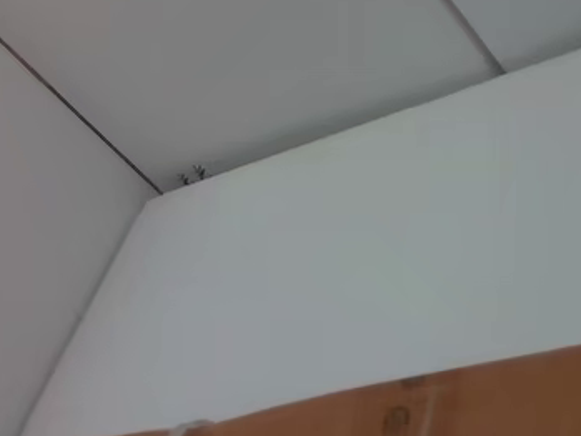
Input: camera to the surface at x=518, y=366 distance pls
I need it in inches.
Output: 14 inches.
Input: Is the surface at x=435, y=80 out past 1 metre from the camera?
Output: No.
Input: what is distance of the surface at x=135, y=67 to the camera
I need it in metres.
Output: 0.91 metres.
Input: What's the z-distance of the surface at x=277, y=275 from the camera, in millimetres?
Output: 767 millimetres.
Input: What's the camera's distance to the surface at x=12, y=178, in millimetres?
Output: 959 millimetres.
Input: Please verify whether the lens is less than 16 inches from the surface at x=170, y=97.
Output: No.
